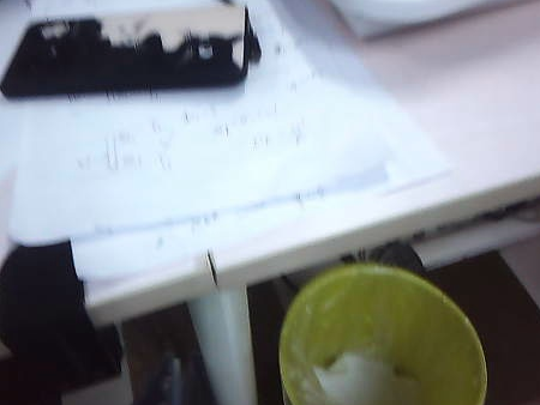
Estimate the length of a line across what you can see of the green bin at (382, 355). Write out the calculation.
Real size ≈ 26.2 cm
Opposite edges: (279, 350), (483, 350)
Size in the image = 483 − 279 = 204 px
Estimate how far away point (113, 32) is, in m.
0.390
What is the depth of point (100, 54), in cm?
37.4
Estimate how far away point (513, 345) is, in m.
0.961
